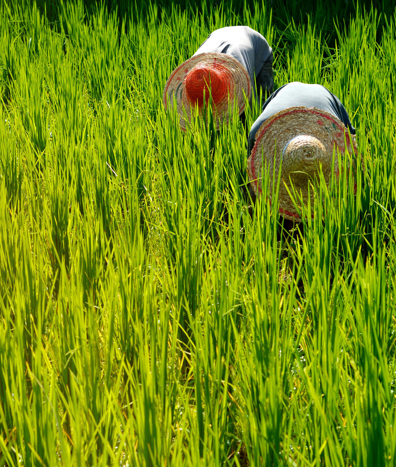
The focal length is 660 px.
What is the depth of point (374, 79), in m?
3.569
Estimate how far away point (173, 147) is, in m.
3.073
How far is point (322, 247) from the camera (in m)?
2.269
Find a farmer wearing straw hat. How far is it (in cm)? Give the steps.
Position in the image: (297, 140)
Opposite edges: (269, 199), (324, 87)
Size in the image = sqrt((324 - 269)**2 + (199 - 87)**2) = 125 px
Physical size ~ 51.8 cm
Distance = focal length * physical size / size in the image = 660 * 51.8 / 125 = 273.5 cm
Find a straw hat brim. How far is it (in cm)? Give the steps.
Position in the image: (280, 140)
Opposite edges: (253, 189), (333, 115)
Size in the image = sqrt((333 - 253)**2 + (189 - 115)**2) = 109 px
Physical size ~ 45.2 cm
Distance = focal length * physical size / size in the image = 660 * 45.2 / 109 = 273.7 cm
